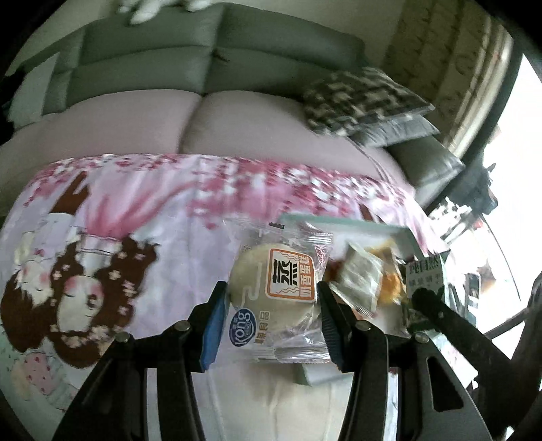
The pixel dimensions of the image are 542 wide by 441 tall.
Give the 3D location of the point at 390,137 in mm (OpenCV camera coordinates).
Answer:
(426, -338, 592)

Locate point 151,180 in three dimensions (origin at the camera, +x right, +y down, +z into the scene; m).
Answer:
(-0.206, -0.091, 0.311)

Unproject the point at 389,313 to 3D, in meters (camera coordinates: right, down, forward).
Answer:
(0.186, 0.125, 0.268)

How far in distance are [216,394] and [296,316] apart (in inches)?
6.26

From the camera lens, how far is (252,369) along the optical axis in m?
0.191

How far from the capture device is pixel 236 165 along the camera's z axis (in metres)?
0.394

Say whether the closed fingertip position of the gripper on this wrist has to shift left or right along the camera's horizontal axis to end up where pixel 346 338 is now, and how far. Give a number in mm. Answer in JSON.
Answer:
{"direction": "right", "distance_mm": 30}

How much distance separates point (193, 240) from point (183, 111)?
0.551 meters

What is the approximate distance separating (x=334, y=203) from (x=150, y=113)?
0.592 m

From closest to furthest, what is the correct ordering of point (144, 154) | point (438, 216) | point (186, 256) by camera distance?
point (186, 256), point (144, 154), point (438, 216)

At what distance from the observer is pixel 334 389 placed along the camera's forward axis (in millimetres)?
189

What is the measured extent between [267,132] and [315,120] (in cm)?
17.5

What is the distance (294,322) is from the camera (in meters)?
0.097

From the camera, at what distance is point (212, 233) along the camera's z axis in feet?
0.929

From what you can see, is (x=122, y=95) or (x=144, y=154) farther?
(x=122, y=95)

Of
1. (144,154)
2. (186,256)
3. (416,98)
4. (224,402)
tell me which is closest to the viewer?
(224,402)

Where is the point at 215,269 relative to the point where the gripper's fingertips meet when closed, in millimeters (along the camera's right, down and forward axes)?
(-68, 11, 123)

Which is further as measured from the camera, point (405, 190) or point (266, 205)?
point (405, 190)

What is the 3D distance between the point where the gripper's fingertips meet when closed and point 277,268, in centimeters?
3.1

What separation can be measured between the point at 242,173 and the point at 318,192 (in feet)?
0.503

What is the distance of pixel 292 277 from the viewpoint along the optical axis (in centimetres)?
10.5

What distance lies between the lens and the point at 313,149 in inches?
19.95

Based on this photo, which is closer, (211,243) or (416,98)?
(211,243)

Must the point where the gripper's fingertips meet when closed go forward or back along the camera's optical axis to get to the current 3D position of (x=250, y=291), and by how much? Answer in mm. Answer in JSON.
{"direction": "back", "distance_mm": 32}

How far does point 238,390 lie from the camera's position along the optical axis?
0.567 feet

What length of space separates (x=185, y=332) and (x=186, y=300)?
167 mm

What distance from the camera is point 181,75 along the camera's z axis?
25.61 inches
